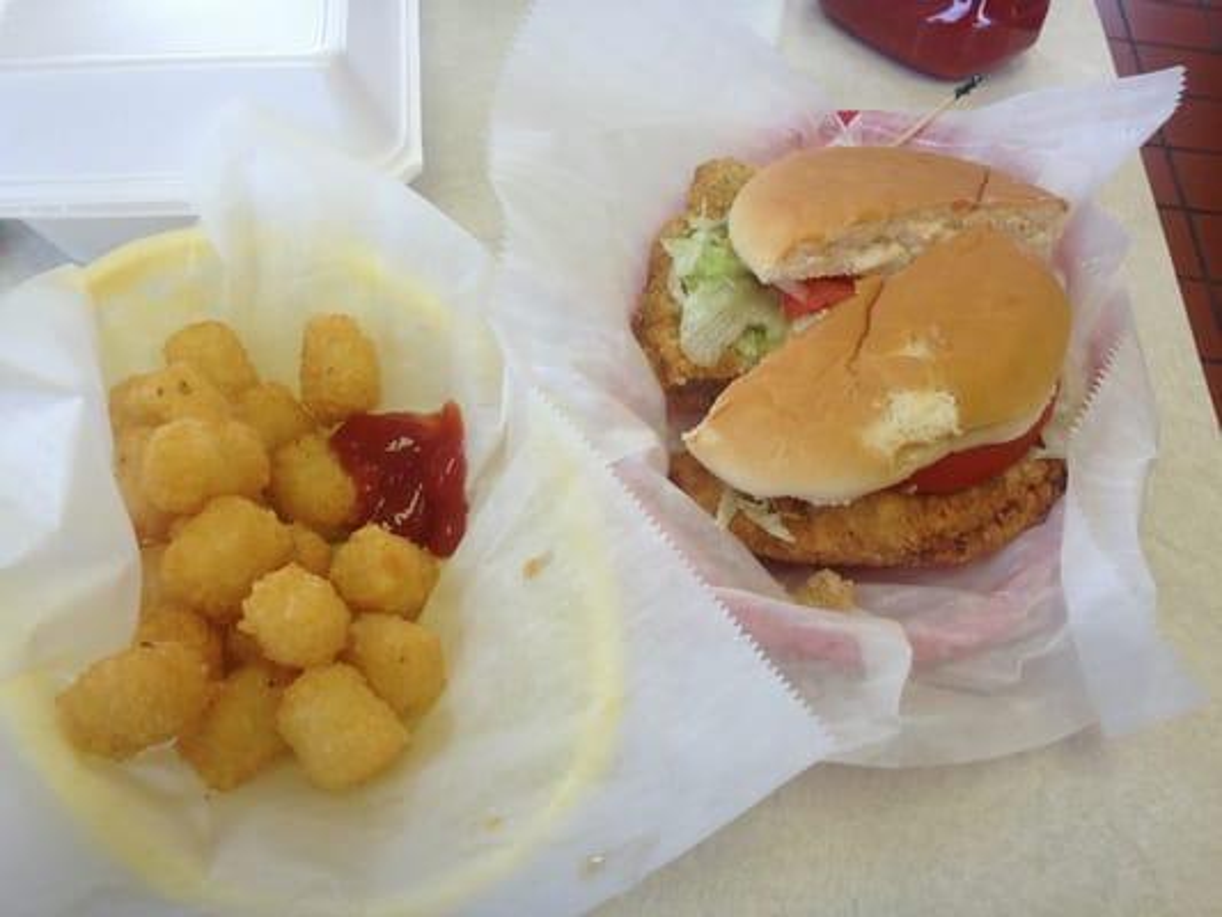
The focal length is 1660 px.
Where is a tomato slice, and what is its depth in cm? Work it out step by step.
Location: (977, 461)
Edges: (902, 487), (1051, 416)
Apparent size = √((1051 − 902)² + (487 − 416)²) = 165 px
Physical size ≈ 4.6 cm
Distance = focal length × physical size / apparent size = 1660 × 4.6 / 165 = 46.3 cm
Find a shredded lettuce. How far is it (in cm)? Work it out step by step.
Location: (718, 299)
Edges: (688, 221), (753, 363)
Apparent size = √((753 − 688)² + (363 − 221)²) = 156 px
Physical size ≈ 4.6 cm
Distance = focal length × physical size / apparent size = 1660 × 4.6 / 156 = 48.9 cm
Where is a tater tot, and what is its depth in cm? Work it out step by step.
Location: (134, 700)
Edges: (65, 727), (205, 670)
Apparent size = √((205 − 65)² + (727 − 670)²) = 151 px
Physical size ≈ 3.5 cm
Distance = focal length × physical size / apparent size = 1660 × 3.5 / 151 = 38.5 cm
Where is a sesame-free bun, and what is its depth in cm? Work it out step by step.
Location: (895, 374)
Edges: (711, 471), (1060, 292)
Apparent size = √((1060 − 711)² + (471 − 292)²) = 392 px
Physical size ≈ 10.6 cm
Distance = focal length × physical size / apparent size = 1660 × 10.6 / 392 = 44.9 cm
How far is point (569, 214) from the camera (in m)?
0.492
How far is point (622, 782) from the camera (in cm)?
38.5
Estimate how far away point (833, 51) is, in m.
0.611
